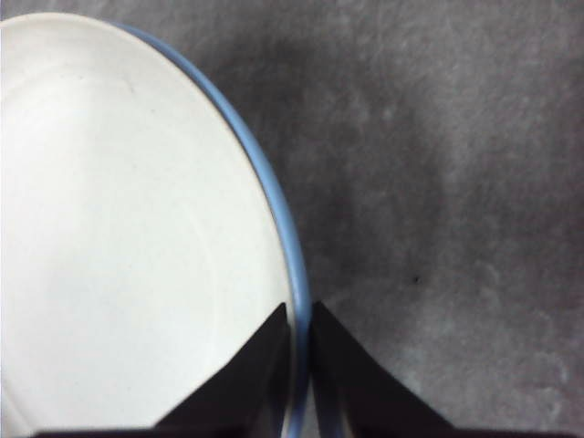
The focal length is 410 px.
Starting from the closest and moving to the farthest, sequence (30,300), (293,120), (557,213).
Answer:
(557,213), (30,300), (293,120)

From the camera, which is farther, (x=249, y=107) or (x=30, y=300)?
(x=249, y=107)

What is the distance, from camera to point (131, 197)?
15.4 cm

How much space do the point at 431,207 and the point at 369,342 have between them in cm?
6.4

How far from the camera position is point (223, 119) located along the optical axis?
12.0 centimetres

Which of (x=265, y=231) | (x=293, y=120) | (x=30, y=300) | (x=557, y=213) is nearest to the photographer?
(x=265, y=231)

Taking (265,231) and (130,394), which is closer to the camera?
(265,231)

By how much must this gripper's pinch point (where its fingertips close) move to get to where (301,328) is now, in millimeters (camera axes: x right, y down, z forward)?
(0, 0, -15)

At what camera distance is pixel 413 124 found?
186mm

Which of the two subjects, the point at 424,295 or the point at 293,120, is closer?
the point at 424,295

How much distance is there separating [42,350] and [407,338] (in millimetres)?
157

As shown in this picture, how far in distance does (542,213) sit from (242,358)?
12.9 centimetres

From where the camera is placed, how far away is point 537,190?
0.523 ft

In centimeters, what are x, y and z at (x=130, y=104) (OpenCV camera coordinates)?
(-6.1, -4.1, 15.0)

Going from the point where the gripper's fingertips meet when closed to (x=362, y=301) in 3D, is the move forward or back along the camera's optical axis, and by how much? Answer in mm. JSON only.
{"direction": "forward", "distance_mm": 58}

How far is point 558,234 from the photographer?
153mm

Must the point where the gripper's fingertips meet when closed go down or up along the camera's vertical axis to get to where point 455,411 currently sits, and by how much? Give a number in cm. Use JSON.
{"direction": "down", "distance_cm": 4.5}

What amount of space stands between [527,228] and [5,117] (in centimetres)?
21.4

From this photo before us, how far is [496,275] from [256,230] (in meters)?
0.096

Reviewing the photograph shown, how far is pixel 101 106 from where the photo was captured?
0.155 m

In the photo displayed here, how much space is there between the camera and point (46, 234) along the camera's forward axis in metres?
0.171

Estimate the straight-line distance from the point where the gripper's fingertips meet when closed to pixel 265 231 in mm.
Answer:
29

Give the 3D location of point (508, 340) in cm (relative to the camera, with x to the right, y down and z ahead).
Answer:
(7.8, 4.6, 15.5)

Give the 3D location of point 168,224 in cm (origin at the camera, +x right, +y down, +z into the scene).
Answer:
(-4.8, 0.2, 15.0)

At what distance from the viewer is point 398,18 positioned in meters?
0.200

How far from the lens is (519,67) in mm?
172

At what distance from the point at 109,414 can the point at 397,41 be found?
208 mm
